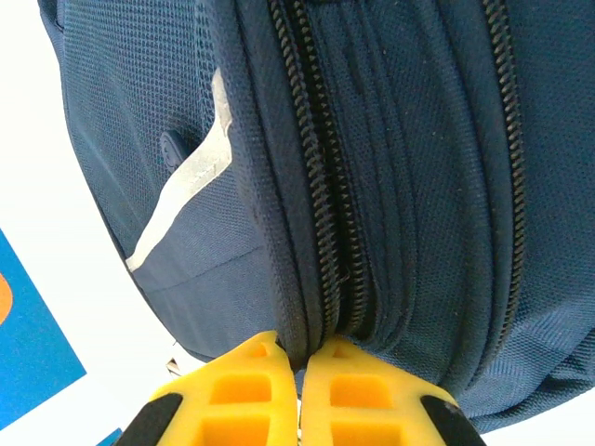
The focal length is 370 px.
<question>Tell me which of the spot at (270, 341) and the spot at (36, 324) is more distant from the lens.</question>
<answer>The spot at (36, 324)</answer>
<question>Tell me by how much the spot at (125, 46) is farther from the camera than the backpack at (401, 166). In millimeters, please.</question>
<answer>Approx. 32 millimeters</answer>
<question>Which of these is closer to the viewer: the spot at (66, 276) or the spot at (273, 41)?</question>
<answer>The spot at (273, 41)</answer>
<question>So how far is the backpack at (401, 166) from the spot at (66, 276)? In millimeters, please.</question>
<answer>Approx. 740 millimeters</answer>
